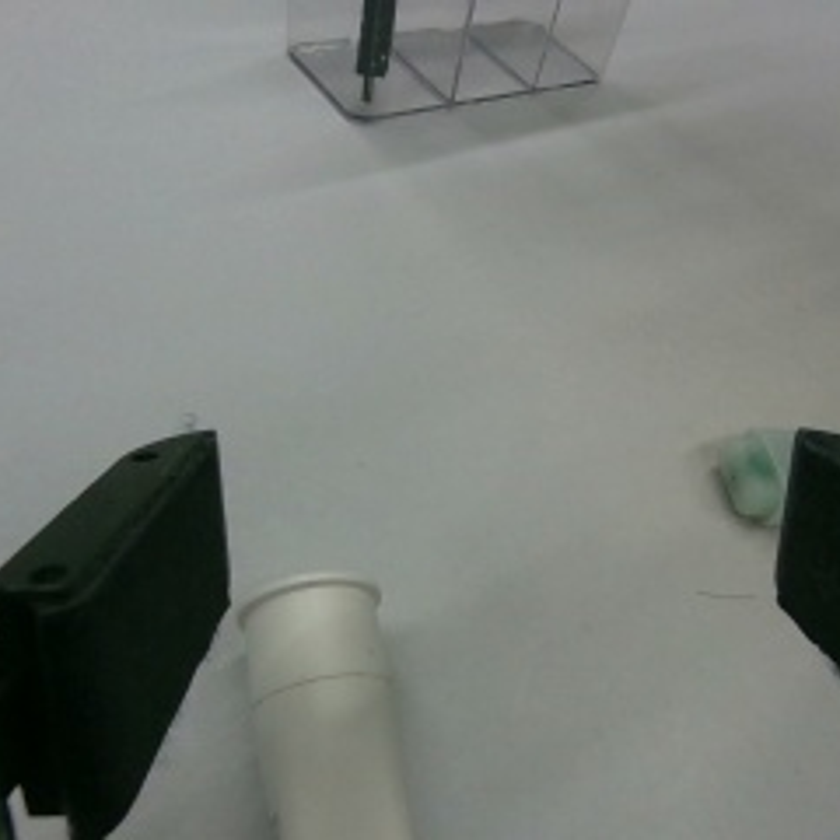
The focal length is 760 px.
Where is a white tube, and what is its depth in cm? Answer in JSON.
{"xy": [323, 701], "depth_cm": 12.2}
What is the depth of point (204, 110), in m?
0.262
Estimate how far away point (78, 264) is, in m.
0.204
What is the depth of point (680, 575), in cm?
17.6
